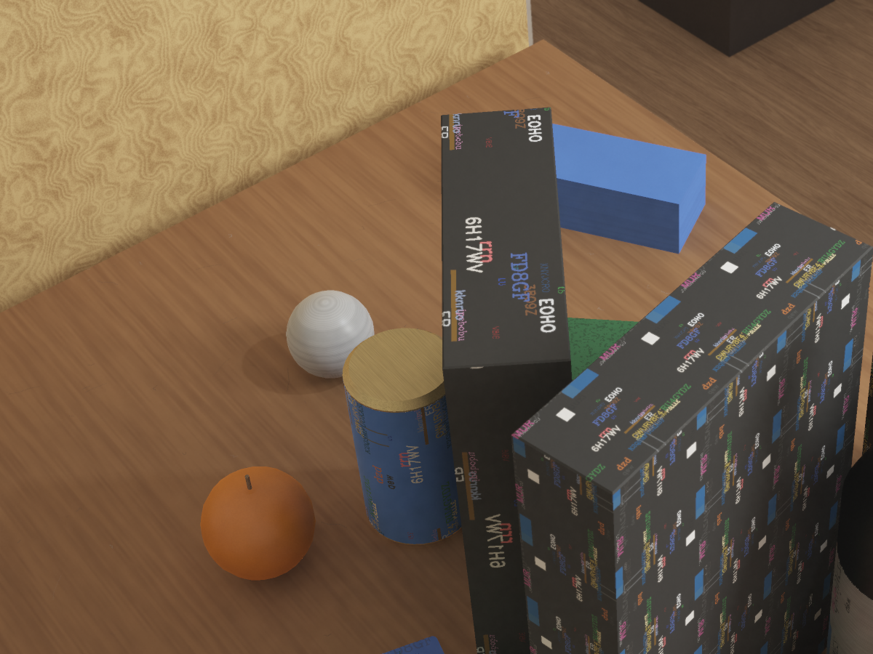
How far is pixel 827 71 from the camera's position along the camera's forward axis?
2.925 metres

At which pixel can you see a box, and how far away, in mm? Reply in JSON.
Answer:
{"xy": [499, 338], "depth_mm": 811}

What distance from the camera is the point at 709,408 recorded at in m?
0.749

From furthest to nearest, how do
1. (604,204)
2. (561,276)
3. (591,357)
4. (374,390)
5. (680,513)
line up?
1. (604,204)
2. (591,357)
3. (374,390)
4. (561,276)
5. (680,513)

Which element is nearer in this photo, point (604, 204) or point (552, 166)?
point (552, 166)

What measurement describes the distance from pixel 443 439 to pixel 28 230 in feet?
1.363

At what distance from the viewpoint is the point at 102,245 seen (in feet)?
4.378

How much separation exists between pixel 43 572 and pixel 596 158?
1.531 feet

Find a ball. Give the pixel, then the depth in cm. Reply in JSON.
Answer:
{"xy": [327, 331], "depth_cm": 114.7}

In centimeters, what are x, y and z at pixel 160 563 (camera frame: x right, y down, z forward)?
(-16.5, 14.1, 108.6)

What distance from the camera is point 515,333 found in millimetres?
812

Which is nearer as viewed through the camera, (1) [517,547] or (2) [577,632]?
(2) [577,632]

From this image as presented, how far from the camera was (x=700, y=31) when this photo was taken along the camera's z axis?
300.3 cm

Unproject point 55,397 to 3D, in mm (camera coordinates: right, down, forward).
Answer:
(-250, 46, 1197)

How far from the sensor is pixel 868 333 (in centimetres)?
117.3

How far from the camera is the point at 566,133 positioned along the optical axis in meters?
1.281

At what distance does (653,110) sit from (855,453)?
1.843m

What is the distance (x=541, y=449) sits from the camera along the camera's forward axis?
73.5 centimetres

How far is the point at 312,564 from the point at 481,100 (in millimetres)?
459
